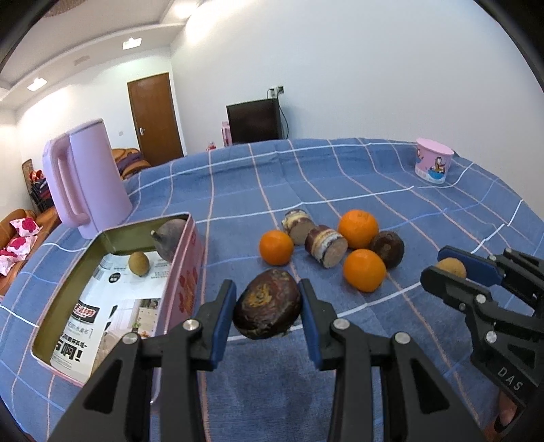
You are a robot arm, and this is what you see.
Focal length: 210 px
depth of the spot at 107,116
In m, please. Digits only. 2.571
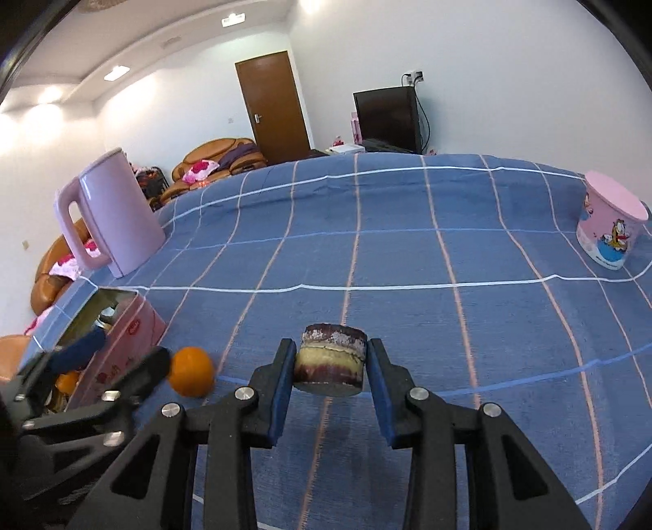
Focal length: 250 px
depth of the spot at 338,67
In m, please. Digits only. 1.885
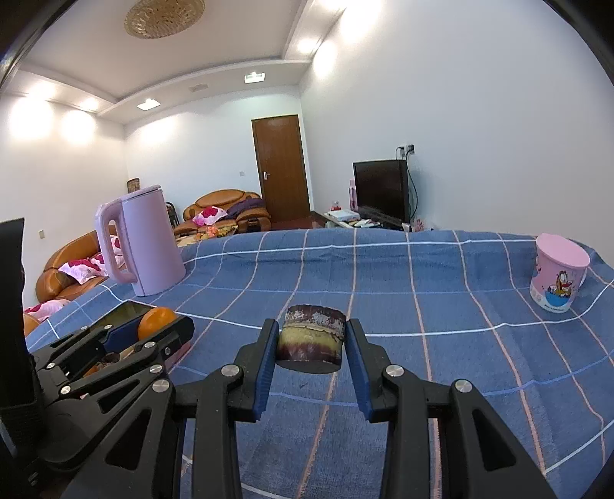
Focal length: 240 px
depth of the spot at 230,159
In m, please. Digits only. 3.814
